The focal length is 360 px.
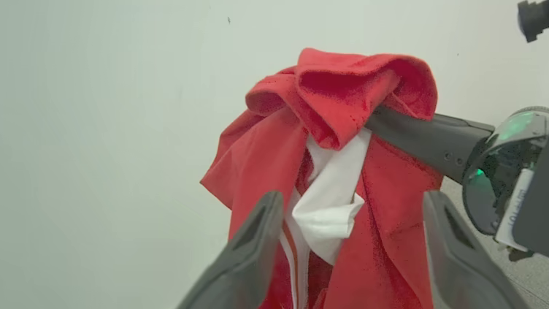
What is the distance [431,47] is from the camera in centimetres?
78.1

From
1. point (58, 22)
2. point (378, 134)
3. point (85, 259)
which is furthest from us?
point (85, 259)

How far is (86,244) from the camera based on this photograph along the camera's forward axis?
0.600 meters

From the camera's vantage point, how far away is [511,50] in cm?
91.2

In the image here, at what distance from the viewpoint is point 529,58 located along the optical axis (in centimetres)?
96.1

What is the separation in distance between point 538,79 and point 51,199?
4.279 ft

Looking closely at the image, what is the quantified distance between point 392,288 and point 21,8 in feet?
1.752

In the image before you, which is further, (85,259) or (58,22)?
(85,259)

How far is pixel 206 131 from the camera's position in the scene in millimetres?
628

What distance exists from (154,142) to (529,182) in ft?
1.794

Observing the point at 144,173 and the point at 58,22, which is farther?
the point at 144,173

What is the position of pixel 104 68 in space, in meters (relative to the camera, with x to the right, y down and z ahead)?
(-0.227, -0.116, 0.544)

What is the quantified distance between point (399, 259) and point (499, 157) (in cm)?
7.9

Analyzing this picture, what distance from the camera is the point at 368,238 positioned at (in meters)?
0.192

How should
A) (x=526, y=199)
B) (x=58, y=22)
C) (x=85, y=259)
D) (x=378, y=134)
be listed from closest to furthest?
(x=526, y=199) → (x=378, y=134) → (x=58, y=22) → (x=85, y=259)

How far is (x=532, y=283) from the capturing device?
1.250 ft

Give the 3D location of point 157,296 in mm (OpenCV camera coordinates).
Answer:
(-214, 262, 678)

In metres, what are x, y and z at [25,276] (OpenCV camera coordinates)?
(-0.367, 0.183, 0.575)

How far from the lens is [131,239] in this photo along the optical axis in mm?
628

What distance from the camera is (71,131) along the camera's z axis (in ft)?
1.803

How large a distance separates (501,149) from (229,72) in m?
0.509

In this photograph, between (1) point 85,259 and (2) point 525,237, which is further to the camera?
(1) point 85,259

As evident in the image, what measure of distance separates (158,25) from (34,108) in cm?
19.5
